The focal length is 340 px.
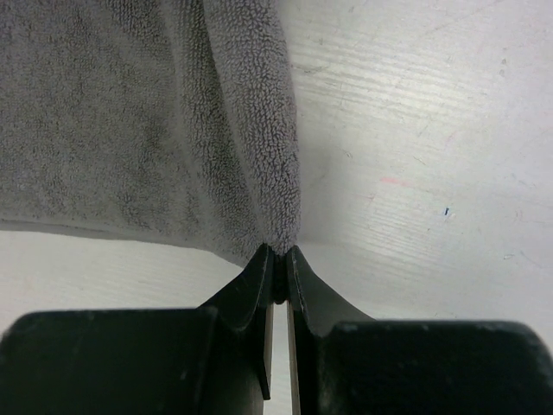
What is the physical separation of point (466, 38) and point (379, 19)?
42 millimetres

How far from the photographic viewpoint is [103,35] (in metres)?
0.169

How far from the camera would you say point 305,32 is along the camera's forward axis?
0.547 ft

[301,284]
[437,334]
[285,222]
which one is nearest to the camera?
[437,334]

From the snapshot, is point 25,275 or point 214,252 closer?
point 214,252

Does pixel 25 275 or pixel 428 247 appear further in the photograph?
pixel 25 275

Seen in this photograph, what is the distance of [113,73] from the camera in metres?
0.174

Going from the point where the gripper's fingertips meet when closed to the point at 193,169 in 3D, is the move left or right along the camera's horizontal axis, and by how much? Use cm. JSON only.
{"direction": "left", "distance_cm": 4.4}

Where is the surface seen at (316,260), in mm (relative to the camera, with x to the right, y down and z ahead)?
(19, 27, 194)

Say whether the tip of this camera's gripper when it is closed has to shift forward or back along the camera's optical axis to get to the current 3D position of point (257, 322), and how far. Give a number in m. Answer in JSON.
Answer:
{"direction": "back", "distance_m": 0.081}

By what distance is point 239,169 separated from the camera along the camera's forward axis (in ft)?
0.518

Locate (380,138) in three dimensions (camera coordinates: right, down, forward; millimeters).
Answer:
(50, -38, 176)

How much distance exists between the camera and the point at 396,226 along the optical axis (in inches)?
7.32

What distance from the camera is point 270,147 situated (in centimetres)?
13.7

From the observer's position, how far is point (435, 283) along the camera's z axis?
0.629 feet

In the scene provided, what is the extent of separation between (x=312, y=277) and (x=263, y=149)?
5.9cm

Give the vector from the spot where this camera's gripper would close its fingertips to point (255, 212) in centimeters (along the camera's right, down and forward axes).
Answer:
(-1.2, -1.8, 1.0)

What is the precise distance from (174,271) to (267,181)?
100mm

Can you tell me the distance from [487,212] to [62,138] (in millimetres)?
234

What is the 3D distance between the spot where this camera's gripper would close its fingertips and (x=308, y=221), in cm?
4.5

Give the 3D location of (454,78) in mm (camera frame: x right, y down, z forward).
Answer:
(85, -66, 166)

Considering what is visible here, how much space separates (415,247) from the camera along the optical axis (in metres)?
0.188

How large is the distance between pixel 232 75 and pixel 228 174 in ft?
0.150

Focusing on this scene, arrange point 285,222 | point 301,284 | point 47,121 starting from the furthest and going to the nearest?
1. point 47,121
2. point 285,222
3. point 301,284

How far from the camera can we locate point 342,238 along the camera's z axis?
190 mm

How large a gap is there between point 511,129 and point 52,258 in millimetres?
270

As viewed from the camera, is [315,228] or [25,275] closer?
[315,228]
